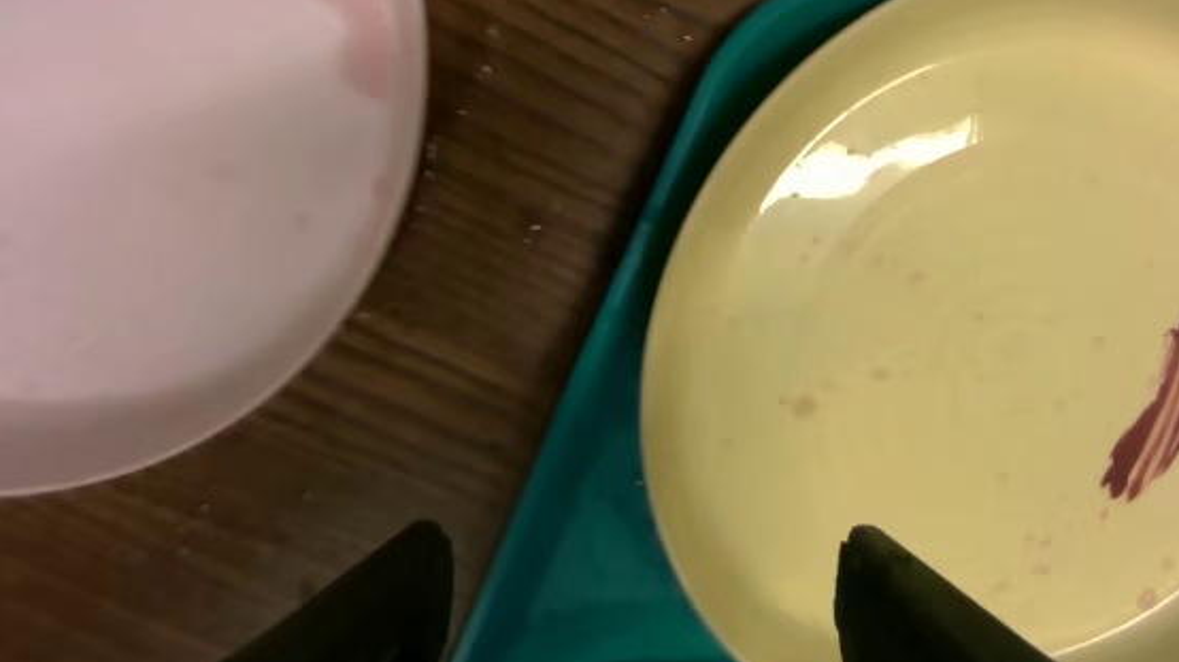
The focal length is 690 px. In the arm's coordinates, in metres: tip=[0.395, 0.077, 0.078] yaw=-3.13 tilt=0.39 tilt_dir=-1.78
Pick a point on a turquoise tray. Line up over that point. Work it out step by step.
Turquoise tray: at (584, 622)
Spot straight below the gripper: (614, 427)
Offset right in the image ≈ -0.008 m
Offset up in the image ≈ -0.051 m
Image right, in the arm's axes = (cos(yaw), sin(yaw)) = (cos(-3.13), sin(-3.13)) = (-1.000, -0.012)
Image up, in the arm's axes = (-sin(yaw), cos(yaw)) = (0.012, -1.000)
Move = offset right × image right + offset up × image up = -0.008 × (-1.000, -0.012) + (-0.051) × (0.012, -1.000) = (0.007, 0.051) m
Goal = tip + move = (0.395, 0.077) + (0.007, 0.051) = (0.402, 0.128) m
Length of the move = √(0.007² + 0.051²) = 0.051 m
Lined up before moving (within 0.02 m)? 0.051 ≥ 0.02, so no
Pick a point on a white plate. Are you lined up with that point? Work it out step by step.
White plate: at (1028, 160)
Spot straight below the gripper: (614, 427)
Offset right in the image ≈ 0.096 m
Offset up in the image ≈ 0.065 m
Image right, in the arm's axes = (cos(yaw), sin(yaw)) = (cos(-3.13), sin(-3.13)) = (-1.000, -0.012)
Image up, in the arm's axes = (-sin(yaw), cos(yaw)) = (0.012, -1.000)
Move = offset right × image right + offset up × image up = 0.096 × (-1.000, -0.012) + 0.065 × (0.012, -1.000) = (-0.095, -0.066) m
Goal = tip + move = (0.395, 0.077) + (-0.095, -0.066) = (0.300, 0.011) m
Length of the move = √((-0.095)² + (-0.066)²) = 0.116 m
Lined up (within 0.02 m)? 0.116 ≥ 0.02, so no
